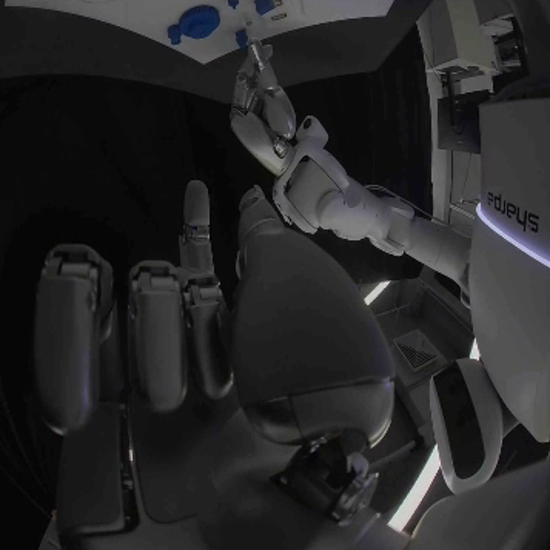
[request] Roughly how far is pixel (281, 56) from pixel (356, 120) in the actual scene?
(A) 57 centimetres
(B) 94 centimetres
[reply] B
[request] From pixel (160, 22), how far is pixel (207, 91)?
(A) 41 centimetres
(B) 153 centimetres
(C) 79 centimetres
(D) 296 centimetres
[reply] A
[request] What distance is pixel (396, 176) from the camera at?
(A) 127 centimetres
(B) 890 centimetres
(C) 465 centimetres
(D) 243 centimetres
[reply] A
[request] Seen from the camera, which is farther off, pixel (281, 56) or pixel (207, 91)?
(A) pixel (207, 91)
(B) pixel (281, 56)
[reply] A
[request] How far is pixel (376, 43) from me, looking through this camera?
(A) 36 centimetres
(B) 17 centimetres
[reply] A
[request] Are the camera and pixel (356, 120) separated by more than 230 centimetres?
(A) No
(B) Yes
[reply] A
